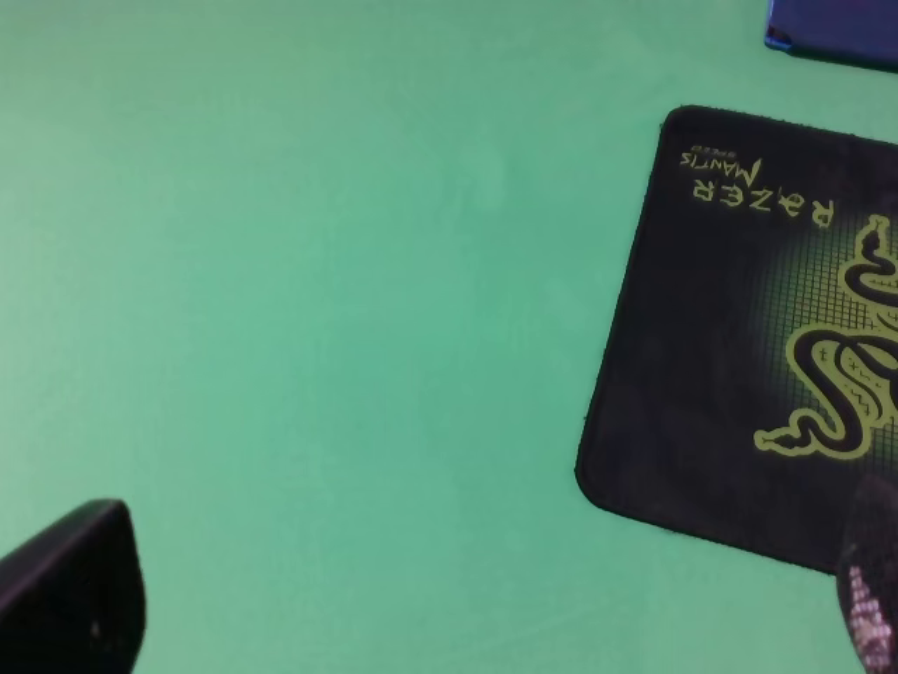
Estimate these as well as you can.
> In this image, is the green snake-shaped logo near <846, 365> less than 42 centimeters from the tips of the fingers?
Yes.
